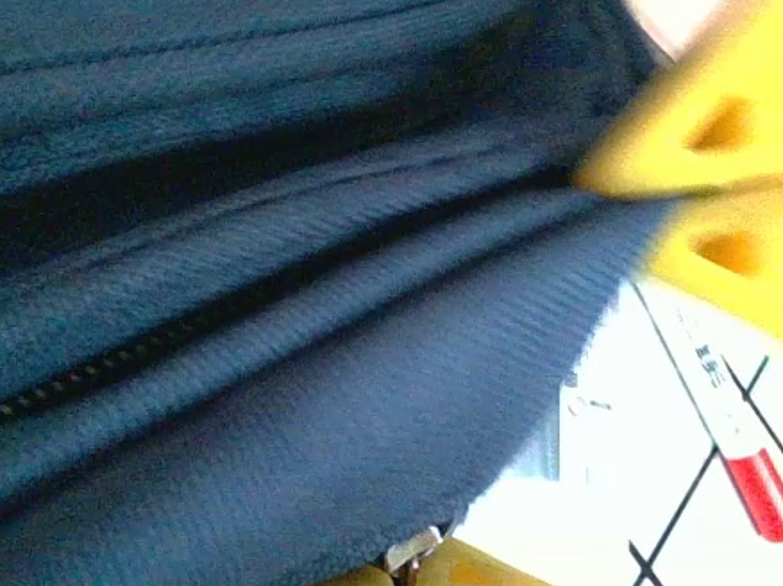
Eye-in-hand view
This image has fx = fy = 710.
Which border of the frame, left or right, lies nearest the pen located at (726,424)? Right
Want the backpack located at (174,334) farther from the image centre? Push it from which side, left or right? Right
